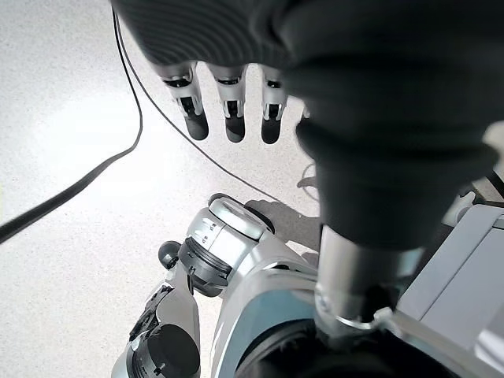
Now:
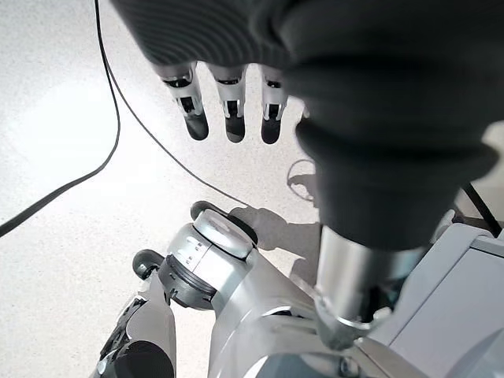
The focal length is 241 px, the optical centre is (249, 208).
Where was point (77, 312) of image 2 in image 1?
[105, 303]
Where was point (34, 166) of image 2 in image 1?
[62, 166]
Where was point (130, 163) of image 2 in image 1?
[150, 159]
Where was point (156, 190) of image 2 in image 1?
[175, 184]
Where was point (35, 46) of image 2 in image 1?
[58, 52]
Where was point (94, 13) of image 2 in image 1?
[111, 19]
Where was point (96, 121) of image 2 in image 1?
[117, 121]
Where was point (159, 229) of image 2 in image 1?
[179, 222]
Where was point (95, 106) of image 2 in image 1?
[116, 107]
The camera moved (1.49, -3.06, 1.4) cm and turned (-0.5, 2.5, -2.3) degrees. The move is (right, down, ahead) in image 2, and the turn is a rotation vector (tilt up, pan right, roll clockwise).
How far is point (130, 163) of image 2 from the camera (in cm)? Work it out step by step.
Same point in image 1: (150, 159)
Lens distortion: small
Without the rotation = (150, 159) rotated by (0.5, -2.5, 2.3) degrees = (139, 152)
Disparity in y = 152 - 163 = -11 px
Pixels from centre = 152 - 208 = -56 px
Depth = (focal length * move down - pixels from centre * move ahead) / disparity = (241 * (-3.06) - (-56) * 1.4) / (-11) = (-737.46 - (-78.4)) / (-11) = -659.06 / (-11) = 59.9 cm
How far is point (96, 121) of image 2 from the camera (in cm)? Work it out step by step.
Same point in image 1: (117, 121)
Lens distortion: small
Without the rotation = (117, 121) rotated by (0.5, -2.5, 2.3) degrees = (106, 111)
Disparity in x = 106 - 96 = 10 px
Pixels from centre = 106 - 249 = -143 px
Depth = (focal length * move right - pixels from centre * move ahead) / disparity = (241 * 1.49 - (-143) * 1.4) / 10 = (359.09 - (-200.2)) / 10 = 559.29 / 10 = 55.9 cm
